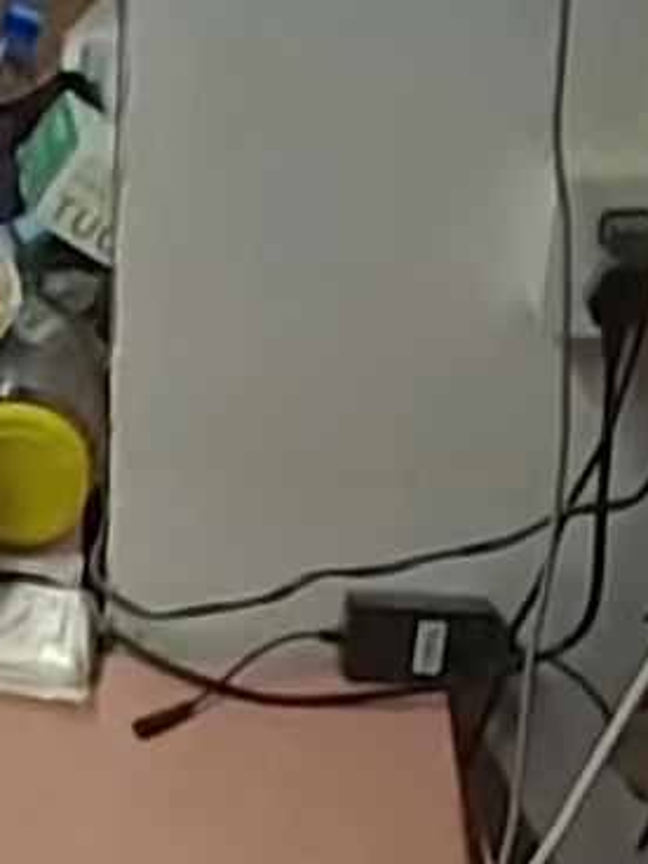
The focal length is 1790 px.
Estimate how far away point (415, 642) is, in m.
1.001
